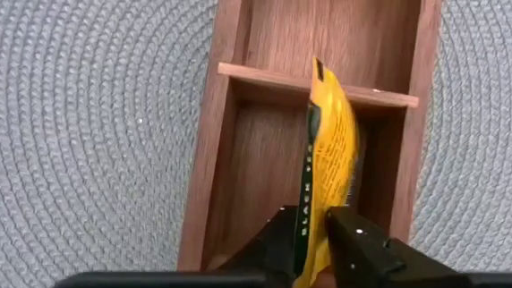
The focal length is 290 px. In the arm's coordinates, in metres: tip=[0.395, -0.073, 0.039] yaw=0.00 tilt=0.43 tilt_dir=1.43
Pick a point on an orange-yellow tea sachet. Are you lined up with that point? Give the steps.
Orange-yellow tea sachet: at (330, 153)
Going straight down, the gripper lands at: (314, 212)
Offset right in the picture ≈ 0.001 m
Offset up in the picture ≈ 0.020 m
Picture right, in the arm's axes = (cos(yaw), sin(yaw)) = (cos(0.00), sin(0.00)) = (1.000, 0.000)
Picture up, in the arm's axes = (-sin(yaw), cos(yaw)) = (0.000, 1.000)
Move = offset right × picture right + offset up × picture up = 0.001 × (1.000, 0.000) + 0.020 × (0.000, 1.000) = (0.001, 0.020) m
Goal = tip + move = (0.395, -0.073) + (0.001, 0.020) = (0.396, -0.053) m
Distance to move = √(0.001² + 0.020²) = 0.02002 m
Lined up (within 0.02 m)? 0.02002 ≥ 0.02, so no
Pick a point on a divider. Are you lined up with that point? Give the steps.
Divider: at (257, 75)
Going straight down, the gripper lands at: (314, 212)
Offset right in the picture ≈ -0.022 m
Offset up in the picture ≈ 0.051 m
Picture right, in the arm's axes = (cos(yaw), sin(yaw)) = (cos(0.00), sin(0.00)) = (1.000, 0.000)
Picture up, in the arm's axes = (-sin(yaw), cos(yaw)) = (0.000, 1.000)
Move = offset right × picture right + offset up × picture up = -0.022 × (1.000, 0.000) + 0.051 × (0.000, 1.000) = (-0.022, 0.051) m
Goal = tip + move = (0.395, -0.073) + (-0.022, 0.051) = (0.373, -0.022) m
Distance to move = √((-0.022)² + 0.051²) = 0.056 m
Lined up (within 0.02 m)? 0.056 ≥ 0.02, so no
